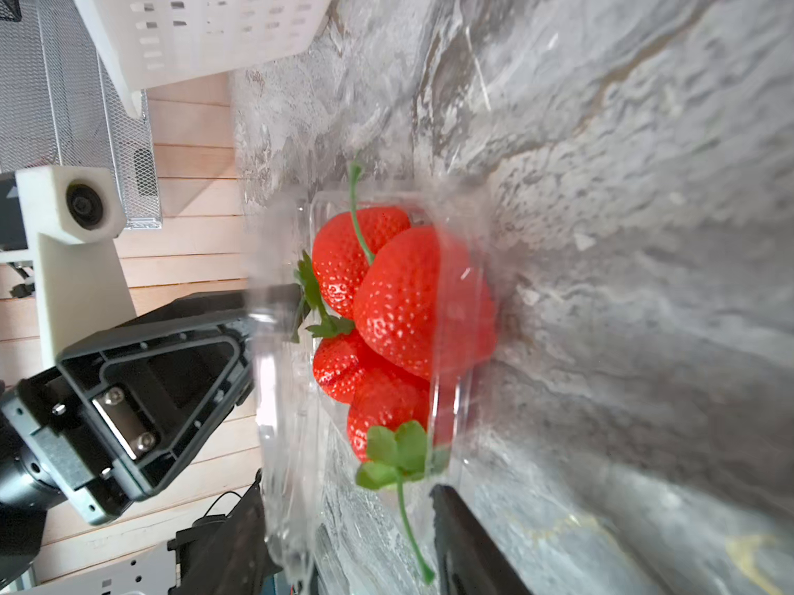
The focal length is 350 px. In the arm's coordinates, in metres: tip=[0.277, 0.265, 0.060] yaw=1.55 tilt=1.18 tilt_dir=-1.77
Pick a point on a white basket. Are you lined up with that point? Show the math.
White basket: at (162, 42)
Where the gripper would land if it went straight down: (497, 459)
Offset right in the image ~ -0.132 m
Offset up in the image ~ 0.136 m
Image right, in the arm's axes = (cos(yaw), sin(yaw)) = (cos(1.55), sin(1.55)) = (0.021, 1.000)
Image up, in the arm's axes = (-sin(yaw), cos(yaw)) = (-1.000, 0.021)
Move = offset right * image right + offset up * image up = -0.132 * (0.021, 1.000) + 0.136 * (-1.000, 0.021) = (-0.139, -0.129) m
New position = tip + move = (0.277, 0.265) + (-0.139, -0.129) = (0.138, 0.136) m
Distance to move = sqrt((-0.139)**2 + (-0.129)**2) = 0.190 m
Lined up (within 0.02 m)? 0.190 >= 0.02, so no
